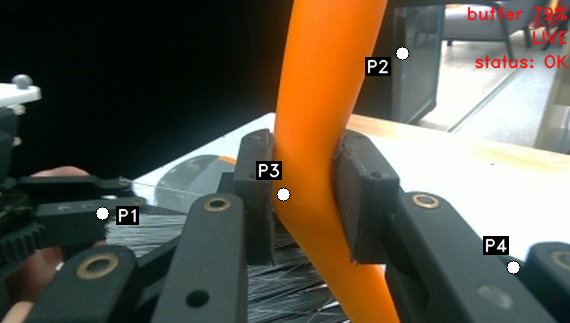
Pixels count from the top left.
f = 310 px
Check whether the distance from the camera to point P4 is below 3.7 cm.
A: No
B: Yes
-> A
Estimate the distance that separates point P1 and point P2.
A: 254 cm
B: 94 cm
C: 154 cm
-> C
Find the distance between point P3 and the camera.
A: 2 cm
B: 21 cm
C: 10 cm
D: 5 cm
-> C
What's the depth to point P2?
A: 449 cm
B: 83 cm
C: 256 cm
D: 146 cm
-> D
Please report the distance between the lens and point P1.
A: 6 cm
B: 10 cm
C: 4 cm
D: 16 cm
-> D
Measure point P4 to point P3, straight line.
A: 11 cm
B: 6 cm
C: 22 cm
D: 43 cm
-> B
